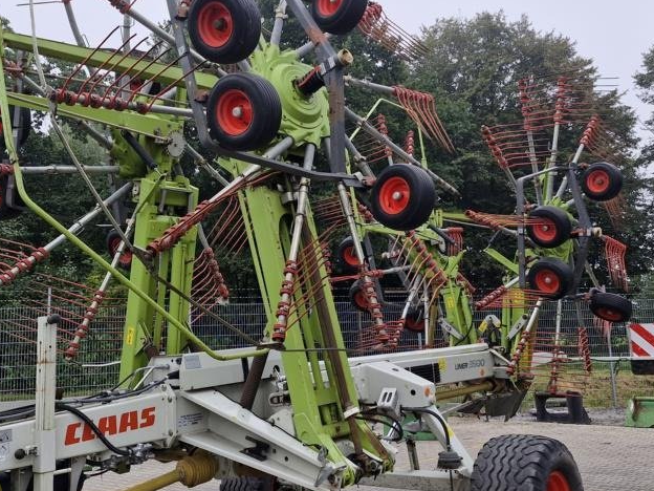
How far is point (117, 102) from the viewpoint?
4483 mm

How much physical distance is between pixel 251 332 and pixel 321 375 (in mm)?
8312

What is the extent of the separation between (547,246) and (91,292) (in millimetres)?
5910

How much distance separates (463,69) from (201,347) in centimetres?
3197

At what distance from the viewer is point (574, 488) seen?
5.35m

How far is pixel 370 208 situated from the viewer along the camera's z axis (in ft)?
16.4

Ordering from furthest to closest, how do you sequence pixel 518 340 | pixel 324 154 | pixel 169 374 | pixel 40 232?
pixel 40 232 > pixel 518 340 > pixel 324 154 > pixel 169 374

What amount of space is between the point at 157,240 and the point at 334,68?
1.65 m

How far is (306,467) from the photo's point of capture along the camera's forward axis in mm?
4581

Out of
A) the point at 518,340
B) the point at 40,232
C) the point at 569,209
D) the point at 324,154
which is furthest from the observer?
the point at 40,232

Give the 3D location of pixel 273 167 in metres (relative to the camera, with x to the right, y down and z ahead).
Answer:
(-0.32, -0.46, 4.60)

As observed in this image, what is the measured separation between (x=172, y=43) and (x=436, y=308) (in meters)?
6.01

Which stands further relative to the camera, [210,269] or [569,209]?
[569,209]

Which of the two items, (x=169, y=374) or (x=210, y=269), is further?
(x=210, y=269)

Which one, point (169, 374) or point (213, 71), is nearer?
point (169, 374)

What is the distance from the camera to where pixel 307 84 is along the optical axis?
193 inches

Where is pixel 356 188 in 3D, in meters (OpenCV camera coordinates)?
(0.19, -0.37, 5.05)

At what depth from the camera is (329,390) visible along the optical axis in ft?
16.7

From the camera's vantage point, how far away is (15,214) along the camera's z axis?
553 cm

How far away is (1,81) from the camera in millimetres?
3606

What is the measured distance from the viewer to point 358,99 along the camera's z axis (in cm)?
2215

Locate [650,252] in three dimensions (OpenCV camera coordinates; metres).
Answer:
(13.22, 0.26, 32.57)

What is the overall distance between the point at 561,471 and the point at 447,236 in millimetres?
5039
